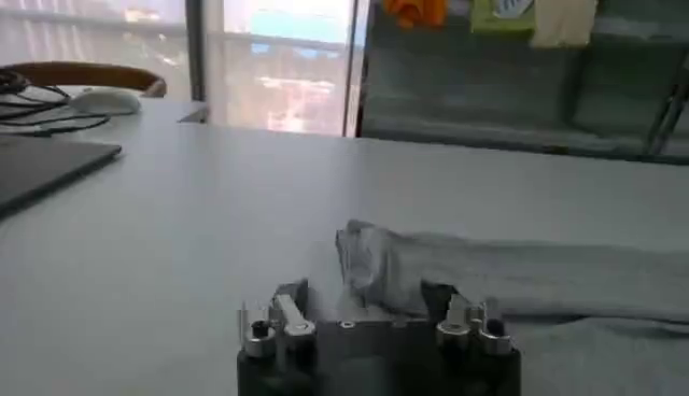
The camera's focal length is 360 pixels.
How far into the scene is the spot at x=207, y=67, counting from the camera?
1.64 meters.
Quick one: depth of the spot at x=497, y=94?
1.51 meters.
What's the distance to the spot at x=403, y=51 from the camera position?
1.42 meters.
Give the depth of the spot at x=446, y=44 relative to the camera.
1.42 meters.
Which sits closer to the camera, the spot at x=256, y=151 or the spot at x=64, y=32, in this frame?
The spot at x=256, y=151.
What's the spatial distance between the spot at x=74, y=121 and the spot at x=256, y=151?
0.30 meters.
